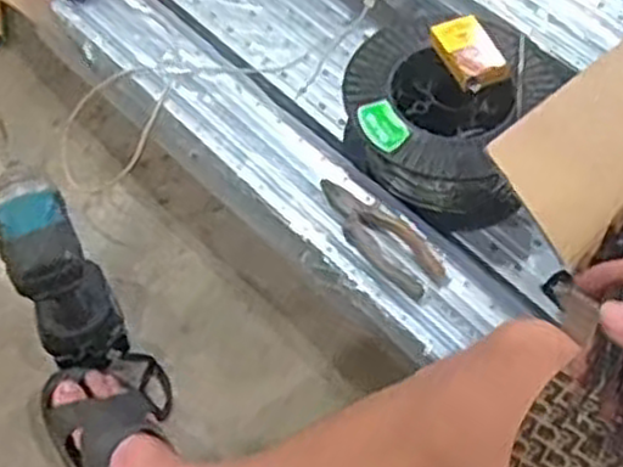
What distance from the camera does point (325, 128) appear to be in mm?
1074

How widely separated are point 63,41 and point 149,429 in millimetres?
493

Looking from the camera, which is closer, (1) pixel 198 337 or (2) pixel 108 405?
(2) pixel 108 405

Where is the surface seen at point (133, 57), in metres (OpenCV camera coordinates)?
(-0.201, -0.202, 1.067)

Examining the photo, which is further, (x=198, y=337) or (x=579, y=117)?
(x=198, y=337)

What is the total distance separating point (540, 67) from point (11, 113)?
0.681 m

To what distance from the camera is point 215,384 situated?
1005 millimetres

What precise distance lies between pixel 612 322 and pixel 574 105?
451mm

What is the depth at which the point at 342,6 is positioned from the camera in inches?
47.24

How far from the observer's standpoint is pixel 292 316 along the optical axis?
1.044 meters

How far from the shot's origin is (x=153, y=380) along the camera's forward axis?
100.3 cm

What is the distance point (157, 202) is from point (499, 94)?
43.7 cm

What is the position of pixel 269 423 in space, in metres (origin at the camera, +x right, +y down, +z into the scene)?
(-0.042, 0.201, 0.980)

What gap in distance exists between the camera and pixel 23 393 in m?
1.009

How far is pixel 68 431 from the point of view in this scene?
35.76 inches

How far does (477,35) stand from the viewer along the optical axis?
985mm

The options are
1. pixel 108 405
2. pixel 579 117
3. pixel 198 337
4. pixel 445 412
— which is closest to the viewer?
pixel 445 412

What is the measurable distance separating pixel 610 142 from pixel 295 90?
0.428 metres

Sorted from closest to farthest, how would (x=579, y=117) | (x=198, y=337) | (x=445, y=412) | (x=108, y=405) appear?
(x=445, y=412), (x=579, y=117), (x=108, y=405), (x=198, y=337)

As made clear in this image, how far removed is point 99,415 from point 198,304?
7.42 inches

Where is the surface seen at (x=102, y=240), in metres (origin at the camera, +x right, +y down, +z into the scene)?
(-0.241, 0.007, 1.110)

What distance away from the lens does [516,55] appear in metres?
1.013

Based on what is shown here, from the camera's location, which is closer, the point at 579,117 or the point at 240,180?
the point at 579,117
